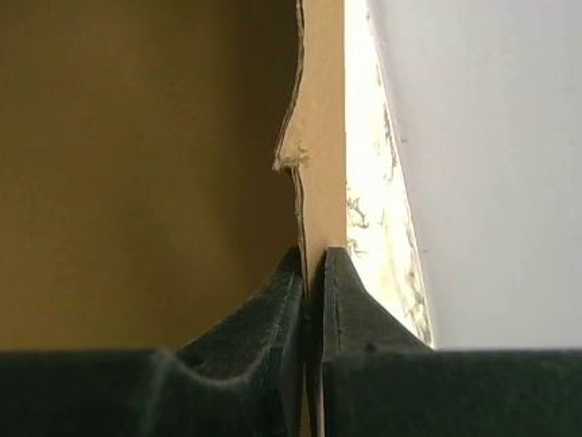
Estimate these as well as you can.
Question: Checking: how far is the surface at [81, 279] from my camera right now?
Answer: 8.7 inches

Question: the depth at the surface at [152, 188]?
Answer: 8.1 inches

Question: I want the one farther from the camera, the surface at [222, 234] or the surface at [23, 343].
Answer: The surface at [23, 343]

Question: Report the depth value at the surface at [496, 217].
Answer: 19.8 inches

